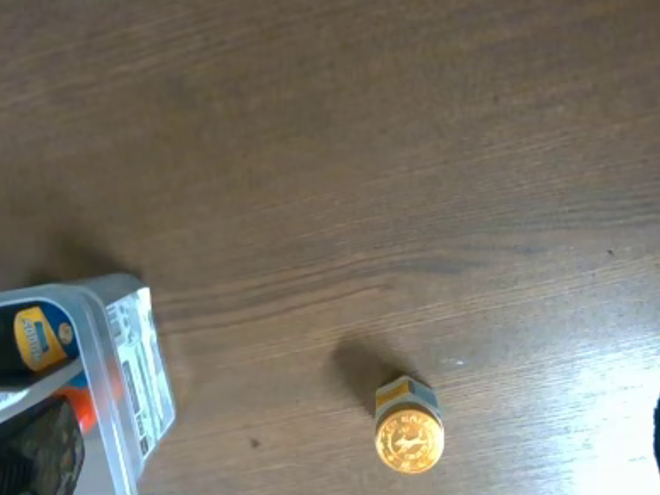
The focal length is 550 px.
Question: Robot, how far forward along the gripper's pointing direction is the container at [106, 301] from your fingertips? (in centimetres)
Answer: approx. 18.2 centimetres

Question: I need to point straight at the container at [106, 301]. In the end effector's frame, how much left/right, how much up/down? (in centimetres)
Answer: 13.1 centimetres to the left, 9.1 centimetres down

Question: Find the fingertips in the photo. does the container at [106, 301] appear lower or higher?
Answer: higher

